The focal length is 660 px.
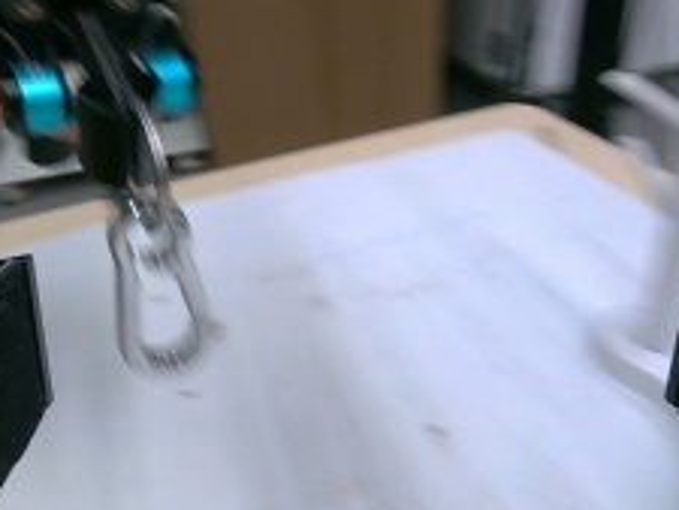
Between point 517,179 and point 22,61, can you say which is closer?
point 22,61

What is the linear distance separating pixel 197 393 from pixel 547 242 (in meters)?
0.263

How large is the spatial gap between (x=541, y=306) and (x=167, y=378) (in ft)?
0.752

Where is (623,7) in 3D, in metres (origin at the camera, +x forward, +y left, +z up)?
(1.572, -0.654, 0.575)

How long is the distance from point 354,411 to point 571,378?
0.383 ft

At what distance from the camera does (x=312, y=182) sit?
1.893 ft

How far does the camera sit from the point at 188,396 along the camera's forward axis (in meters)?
0.363

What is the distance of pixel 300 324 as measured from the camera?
1.346 ft

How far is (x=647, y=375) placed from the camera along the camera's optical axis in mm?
343

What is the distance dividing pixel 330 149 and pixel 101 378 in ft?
1.203

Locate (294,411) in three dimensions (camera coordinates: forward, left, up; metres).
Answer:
(0.349, 0.025, -0.083)

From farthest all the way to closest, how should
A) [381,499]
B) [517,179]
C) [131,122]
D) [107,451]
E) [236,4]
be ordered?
1. [236,4]
2. [517,179]
3. [107,451]
4. [381,499]
5. [131,122]

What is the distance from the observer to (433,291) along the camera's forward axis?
17.01 inches

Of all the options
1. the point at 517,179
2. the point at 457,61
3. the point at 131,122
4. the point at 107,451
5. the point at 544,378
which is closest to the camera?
the point at 131,122

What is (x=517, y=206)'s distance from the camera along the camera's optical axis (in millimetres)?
514

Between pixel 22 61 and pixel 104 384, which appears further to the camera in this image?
pixel 104 384

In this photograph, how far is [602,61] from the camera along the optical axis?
1620mm

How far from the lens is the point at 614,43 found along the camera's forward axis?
1600mm

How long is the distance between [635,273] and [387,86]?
1990 mm

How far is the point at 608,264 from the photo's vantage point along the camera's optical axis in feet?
1.454

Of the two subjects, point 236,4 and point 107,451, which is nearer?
point 107,451

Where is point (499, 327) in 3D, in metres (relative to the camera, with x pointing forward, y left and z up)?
(0.397, -0.094, -0.043)

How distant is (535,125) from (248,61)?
5.123 ft
